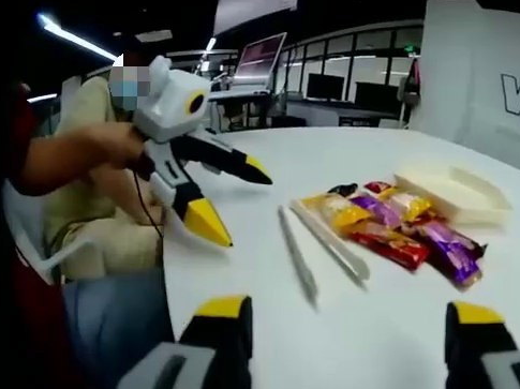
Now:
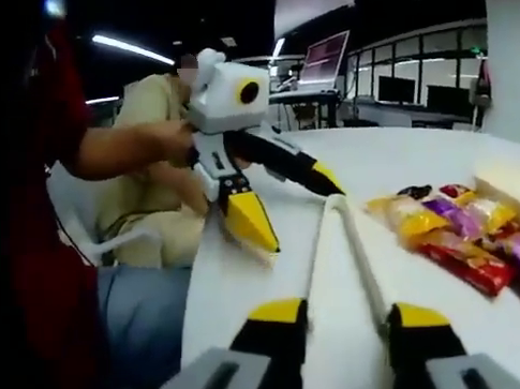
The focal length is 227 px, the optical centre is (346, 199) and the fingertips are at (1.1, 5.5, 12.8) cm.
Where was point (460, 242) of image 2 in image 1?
[383, 229]
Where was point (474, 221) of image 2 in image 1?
[394, 212]
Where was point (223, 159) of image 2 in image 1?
[174, 166]
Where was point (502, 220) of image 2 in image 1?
[419, 210]
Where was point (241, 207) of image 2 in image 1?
[199, 211]
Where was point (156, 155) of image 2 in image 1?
[98, 160]
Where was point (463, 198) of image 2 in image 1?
[385, 193]
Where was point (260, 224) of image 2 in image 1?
[214, 224]
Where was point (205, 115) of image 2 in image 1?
[158, 125]
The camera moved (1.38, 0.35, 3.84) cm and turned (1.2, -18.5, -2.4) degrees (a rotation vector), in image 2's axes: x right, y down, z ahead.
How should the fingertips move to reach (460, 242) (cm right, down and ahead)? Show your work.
Match in image 1: (383, 229)
Lens distortion: too large to triangulate
Depth by eye ≈ 15.8 cm
Right of the camera ≈ 8.9 cm
Down from the camera ≈ 3.3 cm
Offset = (right, down, depth) - fingertips = (8.9, 3.3, 15.8) - (1.1, 5.5, 12.8) = (7.8, -2.2, 3.0) cm
Between the fingers? no
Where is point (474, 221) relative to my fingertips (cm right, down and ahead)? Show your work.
Match in image 1: (394, 212)
Lens distortion: too large to triangulate
Depth by eye ≈ 18.4 cm
Right of the camera ≈ 11.8 cm
Down from the camera ≈ 2.0 cm
Offset = (right, down, depth) - fingertips = (11.8, 2.0, 18.4) - (1.1, 5.5, 12.8) = (10.7, -3.5, 5.6) cm
Between the fingers? no
